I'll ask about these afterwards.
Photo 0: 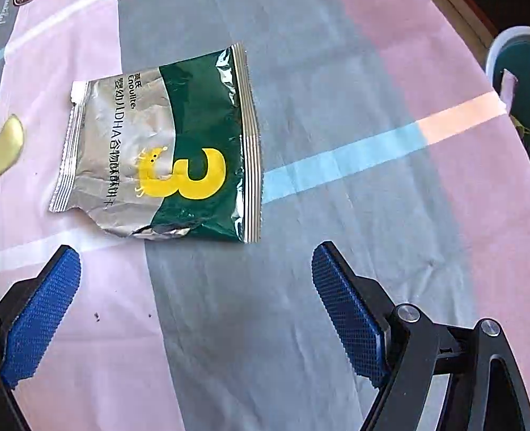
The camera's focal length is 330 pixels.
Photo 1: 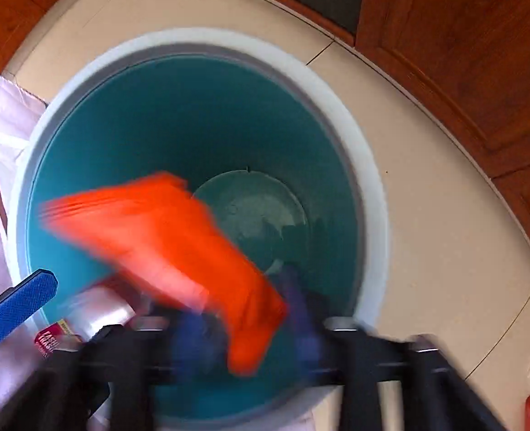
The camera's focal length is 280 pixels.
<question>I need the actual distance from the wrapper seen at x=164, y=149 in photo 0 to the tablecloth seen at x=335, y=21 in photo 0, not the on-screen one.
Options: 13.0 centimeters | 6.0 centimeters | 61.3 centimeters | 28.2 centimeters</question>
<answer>13.0 centimeters</answer>
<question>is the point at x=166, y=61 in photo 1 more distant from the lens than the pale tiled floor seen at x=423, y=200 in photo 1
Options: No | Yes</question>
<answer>No</answer>
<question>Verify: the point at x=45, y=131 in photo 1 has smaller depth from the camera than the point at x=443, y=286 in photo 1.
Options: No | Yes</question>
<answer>Yes</answer>
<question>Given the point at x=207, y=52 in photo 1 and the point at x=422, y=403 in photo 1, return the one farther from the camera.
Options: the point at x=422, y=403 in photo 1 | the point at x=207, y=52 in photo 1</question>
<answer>the point at x=207, y=52 in photo 1</answer>
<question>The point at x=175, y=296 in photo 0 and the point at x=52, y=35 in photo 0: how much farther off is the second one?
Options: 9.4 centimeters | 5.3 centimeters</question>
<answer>5.3 centimeters</answer>
